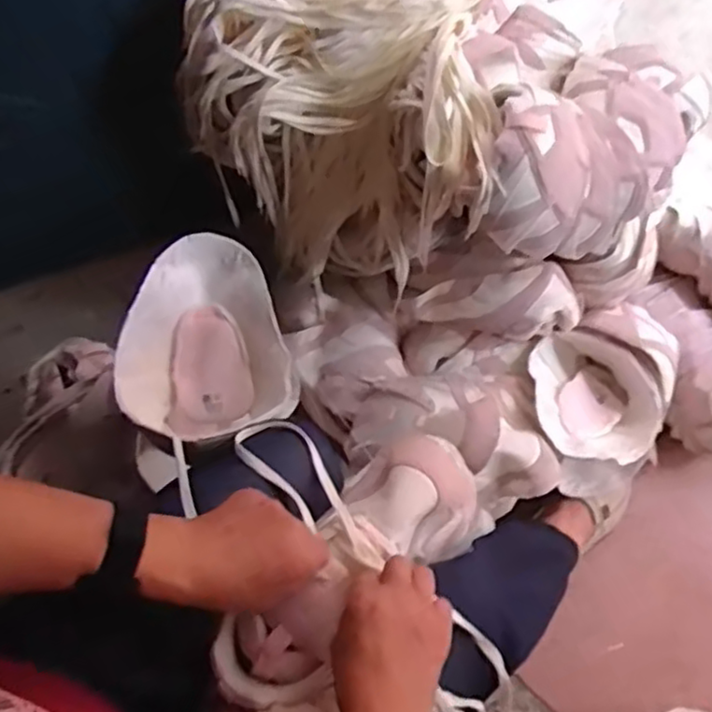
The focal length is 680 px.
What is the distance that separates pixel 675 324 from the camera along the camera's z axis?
0.983m

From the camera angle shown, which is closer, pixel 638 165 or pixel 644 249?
pixel 638 165

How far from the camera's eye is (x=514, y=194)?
0.687 metres

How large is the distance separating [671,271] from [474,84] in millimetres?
469

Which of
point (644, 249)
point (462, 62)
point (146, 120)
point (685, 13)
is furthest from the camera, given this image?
point (685, 13)

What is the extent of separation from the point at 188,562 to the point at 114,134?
1.775 ft

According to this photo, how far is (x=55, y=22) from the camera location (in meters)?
0.560

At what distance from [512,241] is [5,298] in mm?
827

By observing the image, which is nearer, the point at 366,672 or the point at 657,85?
the point at 366,672

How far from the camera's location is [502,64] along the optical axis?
814 mm

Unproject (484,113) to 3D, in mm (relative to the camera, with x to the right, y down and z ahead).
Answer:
(135, -256, 716)

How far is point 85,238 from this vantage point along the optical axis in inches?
37.32

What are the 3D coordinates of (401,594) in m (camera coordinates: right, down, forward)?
(0.030, 0.161, 0.468)

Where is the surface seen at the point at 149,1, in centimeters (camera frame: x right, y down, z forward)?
(-18.2, -31.3, 58.7)

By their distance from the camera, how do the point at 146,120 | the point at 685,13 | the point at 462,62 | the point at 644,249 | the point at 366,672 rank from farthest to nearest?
the point at 685,13
the point at 644,249
the point at 146,120
the point at 462,62
the point at 366,672

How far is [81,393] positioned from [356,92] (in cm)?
46.0

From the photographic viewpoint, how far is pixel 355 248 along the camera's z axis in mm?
911

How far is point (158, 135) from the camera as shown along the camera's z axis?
2.646 feet

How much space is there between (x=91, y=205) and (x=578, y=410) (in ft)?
2.288

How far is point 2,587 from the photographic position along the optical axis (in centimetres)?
38.8

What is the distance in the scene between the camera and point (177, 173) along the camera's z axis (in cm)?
88.6

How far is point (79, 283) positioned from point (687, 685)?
1043 millimetres
